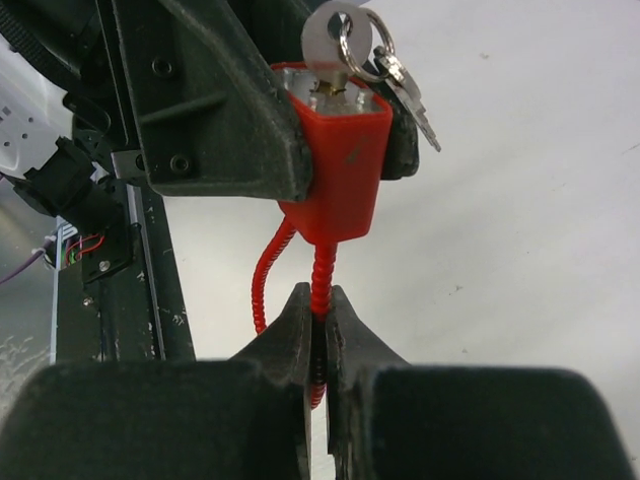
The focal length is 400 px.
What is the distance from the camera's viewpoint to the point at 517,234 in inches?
15.22

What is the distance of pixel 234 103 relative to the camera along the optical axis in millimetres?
88

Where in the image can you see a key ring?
(372,37)

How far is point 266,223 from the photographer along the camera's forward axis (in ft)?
1.600

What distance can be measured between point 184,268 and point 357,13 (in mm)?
451

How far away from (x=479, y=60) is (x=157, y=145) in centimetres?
54.6

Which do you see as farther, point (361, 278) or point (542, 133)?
point (542, 133)

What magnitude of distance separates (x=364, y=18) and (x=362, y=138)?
0.90 inches

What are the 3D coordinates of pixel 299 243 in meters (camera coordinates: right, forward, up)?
(-0.023, 0.456, -0.004)

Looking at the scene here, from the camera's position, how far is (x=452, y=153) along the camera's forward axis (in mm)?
467

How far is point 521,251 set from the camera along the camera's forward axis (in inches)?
14.84

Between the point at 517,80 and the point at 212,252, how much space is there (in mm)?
443

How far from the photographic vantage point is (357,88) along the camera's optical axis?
8.0cm

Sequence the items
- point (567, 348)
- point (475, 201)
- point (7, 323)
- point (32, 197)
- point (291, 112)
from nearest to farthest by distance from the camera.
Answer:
point (291, 112) < point (567, 348) < point (475, 201) < point (32, 197) < point (7, 323)

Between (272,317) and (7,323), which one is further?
(7,323)

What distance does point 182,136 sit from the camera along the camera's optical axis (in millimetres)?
126

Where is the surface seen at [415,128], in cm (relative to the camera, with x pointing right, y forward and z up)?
(2.0, 8.3, 2.3)

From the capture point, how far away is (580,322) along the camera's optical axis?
0.327m
